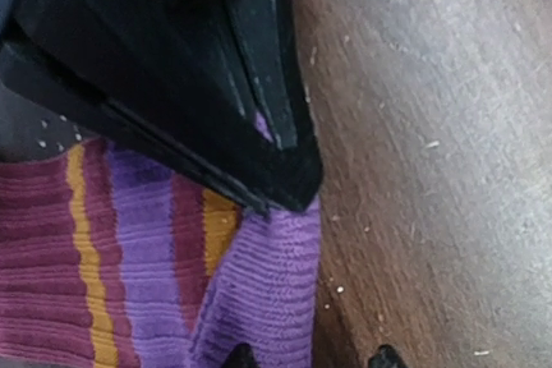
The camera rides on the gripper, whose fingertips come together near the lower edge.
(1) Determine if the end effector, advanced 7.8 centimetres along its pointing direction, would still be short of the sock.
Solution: No.
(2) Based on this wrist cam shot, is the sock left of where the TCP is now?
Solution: Yes.
